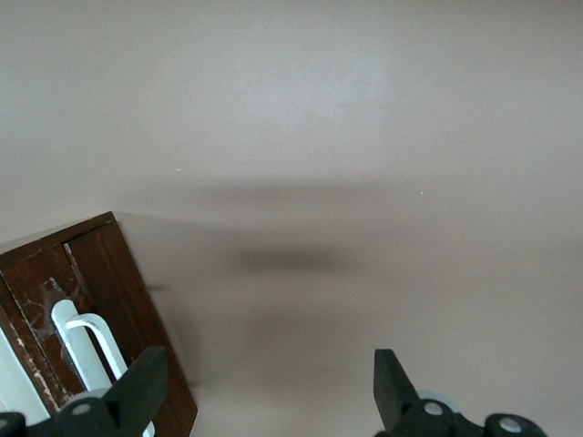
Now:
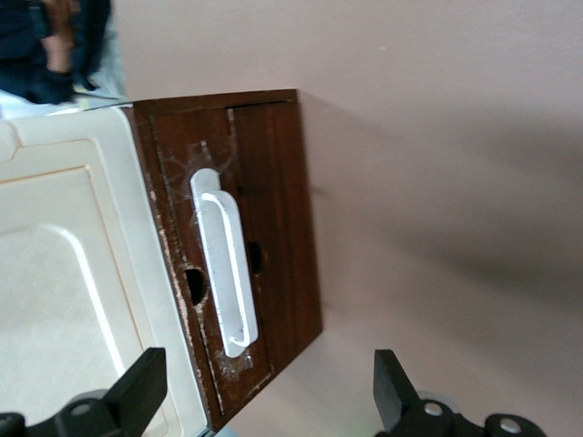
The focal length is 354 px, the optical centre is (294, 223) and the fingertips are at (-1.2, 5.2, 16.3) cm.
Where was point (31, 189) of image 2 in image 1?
out of view
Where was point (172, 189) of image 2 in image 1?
[36, 330]
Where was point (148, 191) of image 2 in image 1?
[13, 341]
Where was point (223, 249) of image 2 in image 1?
[97, 366]
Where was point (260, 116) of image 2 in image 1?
[91, 242]
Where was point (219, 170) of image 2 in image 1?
[71, 298]
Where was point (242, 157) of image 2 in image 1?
[87, 280]
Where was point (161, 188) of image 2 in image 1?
[27, 332]
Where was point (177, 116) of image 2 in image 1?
[23, 263]
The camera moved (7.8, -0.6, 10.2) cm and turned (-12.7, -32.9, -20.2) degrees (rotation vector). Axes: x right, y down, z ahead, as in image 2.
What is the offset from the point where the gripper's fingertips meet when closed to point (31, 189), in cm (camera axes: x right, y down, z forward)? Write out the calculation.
In image 1: out of view, so can't triangulate
Estimated depth ≈ 24.0 cm
Right of the camera ≈ -18.0 cm
Down from the camera ≈ -2.3 cm
Offset = (right, down, depth) − fingertips = (-18.0, -2.3, 24.0) − (-1.2, 5.2, 16.3) = (-16.8, -7.5, 7.7) cm
Would closing now pinch that exact spot? no
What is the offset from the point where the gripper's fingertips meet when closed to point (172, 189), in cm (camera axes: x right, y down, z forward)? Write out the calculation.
In image 1: (36, 330)
Lens distortion: small
With the camera's turn undone = (36, 330) rotated by (12.7, 32.9, 20.2) degrees = (270, 192)
Shift in x = 270 − 172 = 98 px
Pixels from centre = 270 − 294 = -24 px
Depth = (focal length × move right − pixels from centre × move ahead) ÷ shift = (354 × 7.8 − (-24) × 10.2) ÷ 98 = (2761.2 − (-244.8)) ÷ 98 = 3006 ÷ 98 = 30.7 cm
Right of the camera = (x − centre x) × depth ÷ focal length = (172 − 294) × 30.7 ÷ 354 = -10.6 cm
Down from the camera = (y − centre y) × depth ÷ focal length = (189 − 223) × 30.7 ÷ 354 = -2.9 cm
Offset = (right, down, depth) − fingertips = (-10.6, -2.9, 30.7) − (-1.2, 5.2, 16.3) = (-9.4, -8.1, 14.4) cm
Would closing now pinch that exact spot? no
